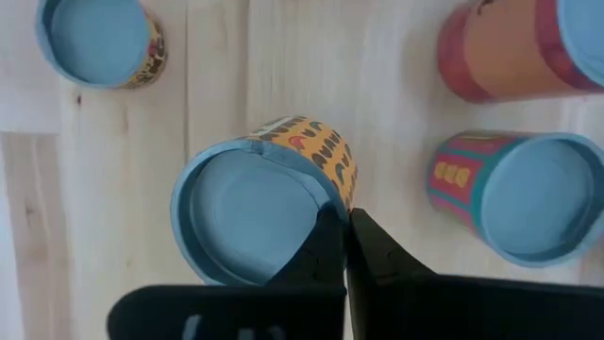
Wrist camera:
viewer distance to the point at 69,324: 24 centimeters
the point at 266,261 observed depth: 12 centimeters
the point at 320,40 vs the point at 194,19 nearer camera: the point at 320,40
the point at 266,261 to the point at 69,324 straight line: 24 centimeters
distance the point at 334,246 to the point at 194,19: 21 centimeters
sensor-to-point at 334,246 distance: 7 centimeters
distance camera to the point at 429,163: 19 centimeters
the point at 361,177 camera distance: 19 centimeters
